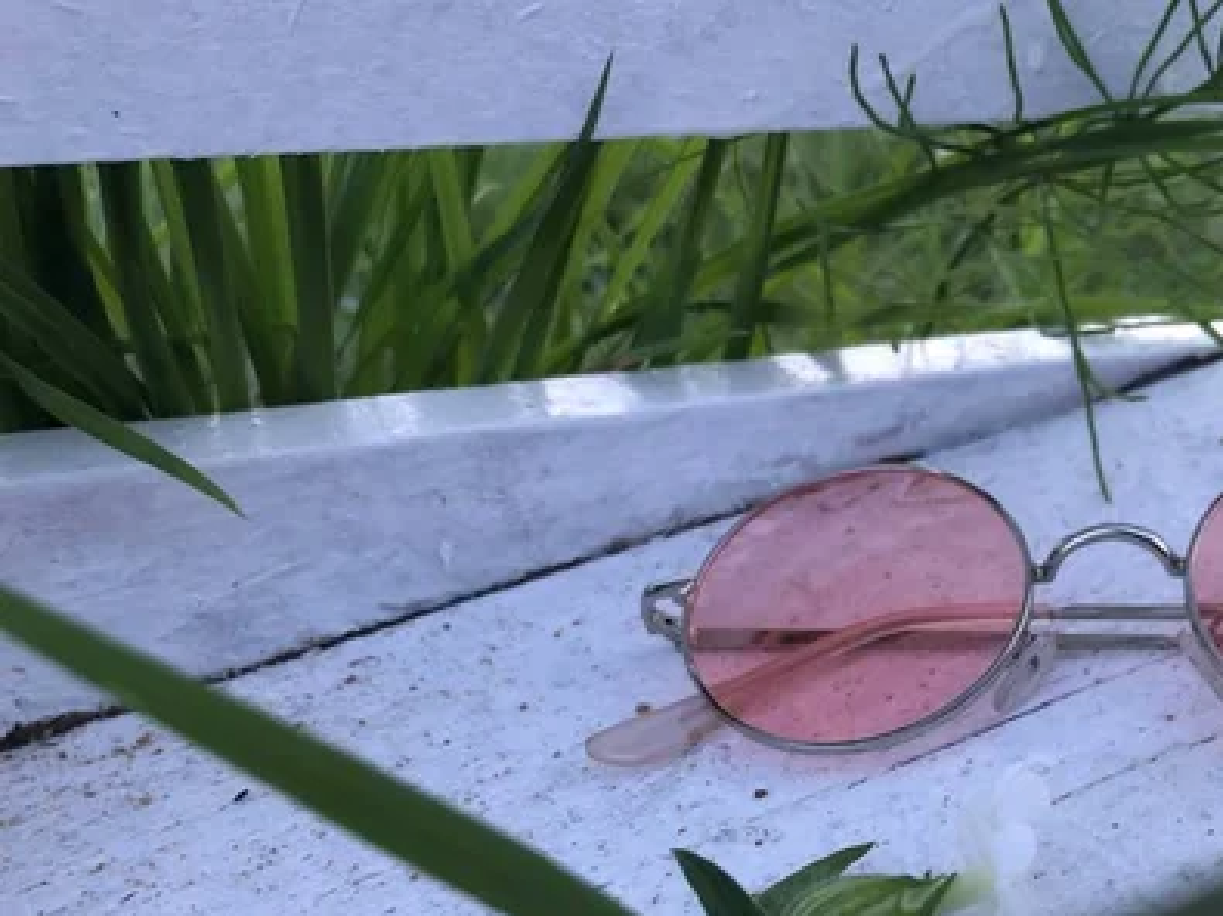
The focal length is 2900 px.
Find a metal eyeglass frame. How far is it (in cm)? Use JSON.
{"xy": [1193, 617], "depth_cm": 40.7}
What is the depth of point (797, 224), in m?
0.45
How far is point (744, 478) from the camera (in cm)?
44.7
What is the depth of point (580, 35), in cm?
39.7
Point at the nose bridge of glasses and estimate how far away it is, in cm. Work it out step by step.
Pixel: (1109, 536)
Edge pixels: (1044, 558), (1184, 558)
Apparent size = 1184 - 1044 = 140 px
Physical size ≈ 2.0 cm
Distance from the camera = focal length · physical size / apparent size = 2900 · 2.0 / 140 = 41.4 cm
